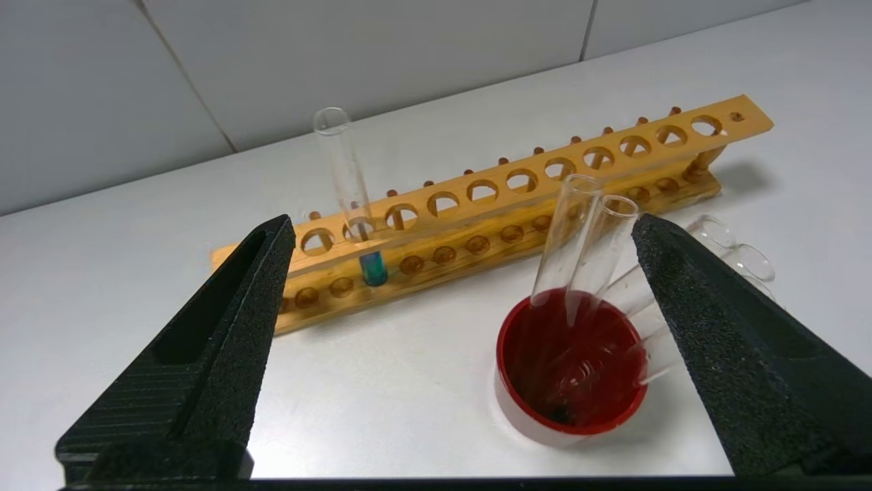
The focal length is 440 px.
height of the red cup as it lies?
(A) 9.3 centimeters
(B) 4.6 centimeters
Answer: (A) 9.3 centimeters
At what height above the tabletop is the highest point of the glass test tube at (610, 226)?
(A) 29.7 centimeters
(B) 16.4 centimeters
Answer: (B) 16.4 centimeters
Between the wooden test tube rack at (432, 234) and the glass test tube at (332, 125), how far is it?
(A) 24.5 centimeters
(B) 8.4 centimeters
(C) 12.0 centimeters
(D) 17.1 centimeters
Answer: (D) 17.1 centimeters
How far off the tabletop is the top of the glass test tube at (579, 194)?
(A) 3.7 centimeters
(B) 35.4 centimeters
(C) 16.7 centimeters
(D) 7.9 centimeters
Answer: (C) 16.7 centimeters
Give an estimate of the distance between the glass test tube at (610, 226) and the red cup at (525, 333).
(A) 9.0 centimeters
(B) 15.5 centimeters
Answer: (A) 9.0 centimeters
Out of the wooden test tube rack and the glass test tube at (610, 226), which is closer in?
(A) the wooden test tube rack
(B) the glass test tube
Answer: (B) the glass test tube
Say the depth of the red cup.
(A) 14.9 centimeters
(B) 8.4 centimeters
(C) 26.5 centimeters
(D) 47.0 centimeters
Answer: (C) 26.5 centimeters
